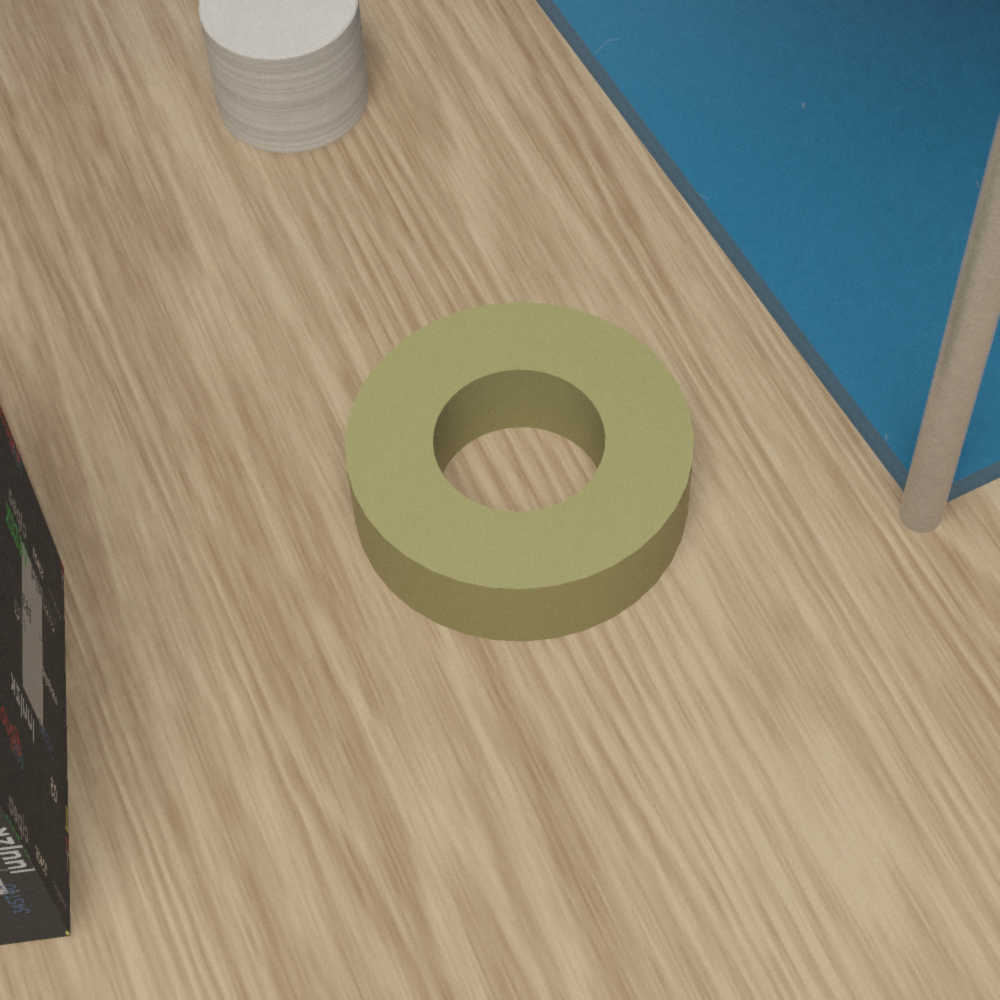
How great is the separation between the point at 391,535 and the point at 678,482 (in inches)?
2.09

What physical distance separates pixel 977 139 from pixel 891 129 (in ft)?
0.059

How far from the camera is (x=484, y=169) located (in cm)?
44.5

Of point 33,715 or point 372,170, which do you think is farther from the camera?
point 372,170

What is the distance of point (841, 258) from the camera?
42.1 centimetres

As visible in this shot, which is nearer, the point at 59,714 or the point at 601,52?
the point at 59,714

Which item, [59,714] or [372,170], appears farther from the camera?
[372,170]

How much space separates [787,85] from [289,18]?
4.24 inches

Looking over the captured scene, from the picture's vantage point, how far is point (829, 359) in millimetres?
407

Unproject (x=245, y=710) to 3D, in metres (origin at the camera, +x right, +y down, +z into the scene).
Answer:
(-0.046, 0.038, 0.376)

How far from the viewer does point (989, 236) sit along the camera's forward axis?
0.321 meters

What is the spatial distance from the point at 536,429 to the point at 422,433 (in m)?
0.032

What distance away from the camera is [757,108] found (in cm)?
44.4

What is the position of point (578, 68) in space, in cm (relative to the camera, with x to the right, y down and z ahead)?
(1.7, -9.6, 46.1)

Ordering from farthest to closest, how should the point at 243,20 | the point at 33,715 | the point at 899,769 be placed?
1. the point at 243,20
2. the point at 899,769
3. the point at 33,715

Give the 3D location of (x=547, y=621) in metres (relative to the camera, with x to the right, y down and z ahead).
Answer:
(0.009, 0.022, 0.376)

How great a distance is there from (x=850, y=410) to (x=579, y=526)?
6.7cm

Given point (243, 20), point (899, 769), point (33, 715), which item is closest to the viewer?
point (33, 715)

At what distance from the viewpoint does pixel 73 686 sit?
379 mm

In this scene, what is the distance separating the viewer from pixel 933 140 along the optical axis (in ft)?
1.435

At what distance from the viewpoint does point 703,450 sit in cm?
40.4

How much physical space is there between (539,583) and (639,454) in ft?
0.109

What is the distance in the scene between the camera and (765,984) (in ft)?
1.132
